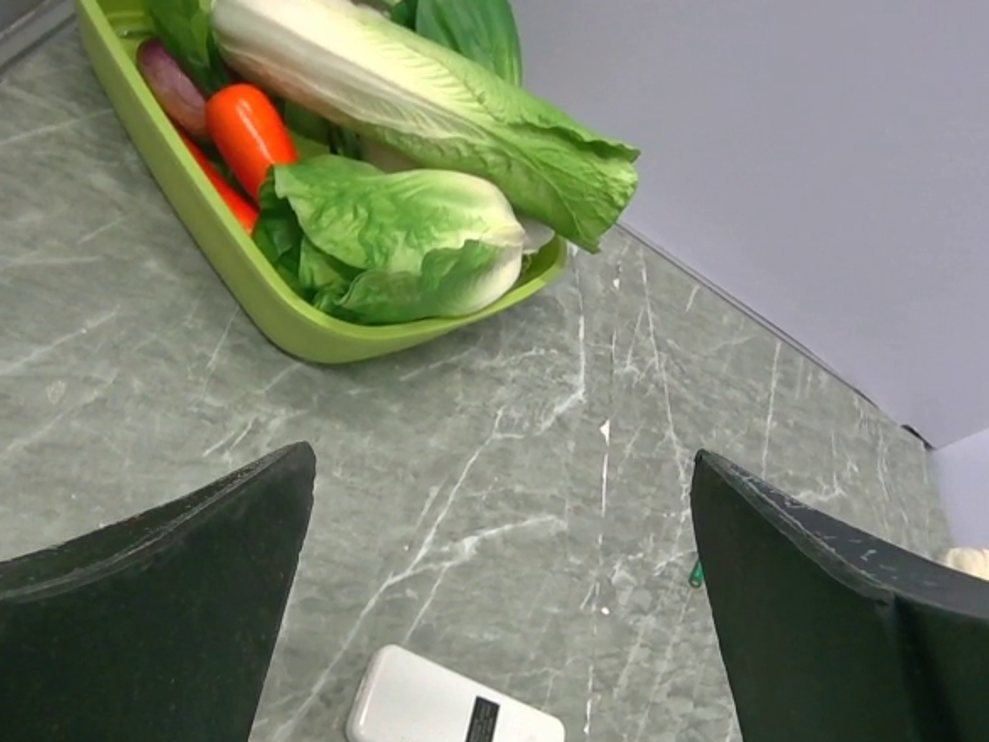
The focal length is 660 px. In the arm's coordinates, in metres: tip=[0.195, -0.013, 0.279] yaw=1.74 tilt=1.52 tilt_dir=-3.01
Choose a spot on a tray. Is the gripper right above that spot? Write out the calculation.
Tray: at (242, 262)
Going straight down, the gripper lands at: (204, 677)
Offset right in the picture ≈ -0.055 m, ignoring height (the point only appears right of the landing spot because of the viewpoint)
Offset up in the picture ≈ 0.208 m
Picture right, in the arm's axes = (cos(yaw), sin(yaw)) = (cos(1.74), sin(1.74)) = (-0.168, 0.986)
Picture up, in the arm's axes = (-sin(yaw), cos(yaw)) = (-0.986, -0.168)
Move = offset right · picture right + offset up · picture up = -0.055 · (-0.168, 0.986) + 0.208 · (-0.986, -0.168) = (-0.196, -0.089) m
New position = tip + move = (0.195, -0.013) + (-0.196, -0.089) = (-0.001, -0.102) m
Length of the move = √((-0.196)² + (-0.089)²) = 0.215 m
Lined up (within 0.02 m)? 0.215 ≥ 0.02, so no
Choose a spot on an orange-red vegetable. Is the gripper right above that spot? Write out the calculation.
Orange-red vegetable: at (252, 139)
Going straight down, the gripper lands at: (204, 677)
Offset right in the picture ≈ -0.075 m, ignoring height (the point only appears right of the landing spot because of the viewpoint)
Offset up in the picture ≈ 0.291 m
Picture right, in the arm's axes = (cos(yaw), sin(yaw)) = (cos(1.74), sin(1.74)) = (-0.168, 0.986)
Picture up, in the arm's axes = (-sin(yaw), cos(yaw)) = (-0.986, -0.168)
Move = offset right · picture right + offset up · picture up = -0.075 · (-0.168, 0.986) + 0.291 · (-0.986, -0.168) = (-0.274, -0.123) m
New position = tip + move = (0.195, -0.013) + (-0.274, -0.123) = (-0.079, -0.136) m
Length of the move = √((-0.274)² + (-0.123)²) = 0.300 m
Lined up (within 0.02 m)? 0.300 ≥ 0.02, so no
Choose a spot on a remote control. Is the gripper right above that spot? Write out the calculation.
Remote control: at (456, 737)
Going straight down, the gripper lands at: (204, 677)
Offset right in the picture ≈ 0.135 m
Offset up in the picture ≈ -0.016 m
Picture right, in the arm's axes = (cos(yaw), sin(yaw)) = (cos(1.74), sin(1.74)) = (-0.168, 0.986)
Picture up, in the arm's axes = (-sin(yaw), cos(yaw)) = (-0.986, -0.168)
Move = offset right · picture right + offset up · picture up = 0.135 · (-0.168, 0.986) + (-0.016) · (-0.986, -0.168) = (-0.007, 0.136) m
New position = tip + move = (0.195, -0.013) + (-0.007, 0.136) = (0.188, 0.123) m
Length of the move = √((-0.007)² + 0.136²) = 0.136 m
Lined up (within 0.02 m)? 0.136 ≥ 0.02, so no
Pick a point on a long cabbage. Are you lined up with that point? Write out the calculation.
Long cabbage: at (412, 95)
Going straight down, the gripper lands at: (204, 677)
Offset right in the picture ≈ -0.001 m
Offset up in the picture ≈ 0.326 m
Picture right, in the arm's axes = (cos(yaw), sin(yaw)) = (cos(1.74), sin(1.74)) = (-0.168, 0.986)
Picture up, in the arm's axes = (-sin(yaw), cos(yaw)) = (-0.986, -0.168)
Move = offset right · picture right + offset up · picture up = -0.001 · (-0.168, 0.986) + 0.326 · (-0.986, -0.168) = (-0.321, -0.056) m
New position = tip + move = (0.195, -0.013) + (-0.321, -0.056) = (-0.126, -0.069) m
Length of the move = √((-0.321)² + (-0.056)²) = 0.326 m
Lined up (within 0.02 m)? 0.326 ≥ 0.02, so no
